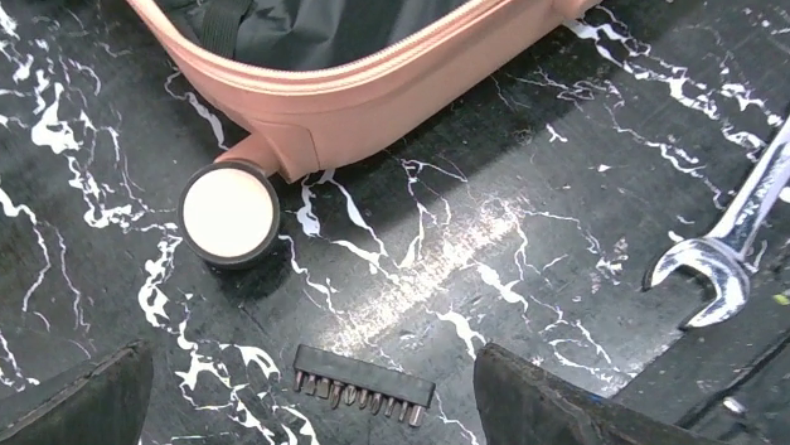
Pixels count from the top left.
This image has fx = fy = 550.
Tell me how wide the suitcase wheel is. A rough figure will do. About 5 cm across.
